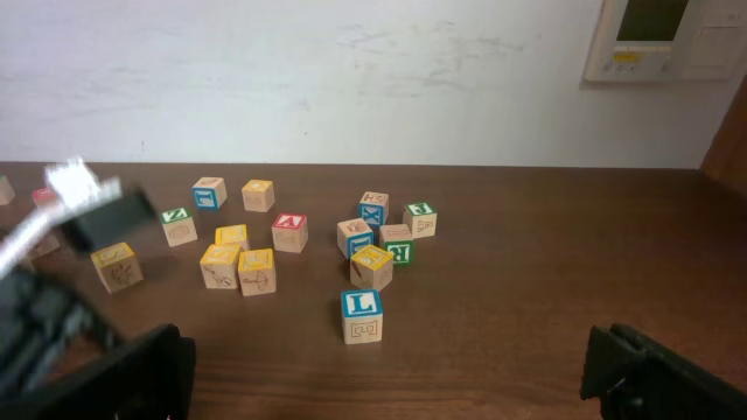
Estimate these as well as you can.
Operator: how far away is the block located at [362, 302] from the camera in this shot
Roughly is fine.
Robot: 30 centimeters
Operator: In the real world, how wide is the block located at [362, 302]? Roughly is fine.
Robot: 3 centimeters
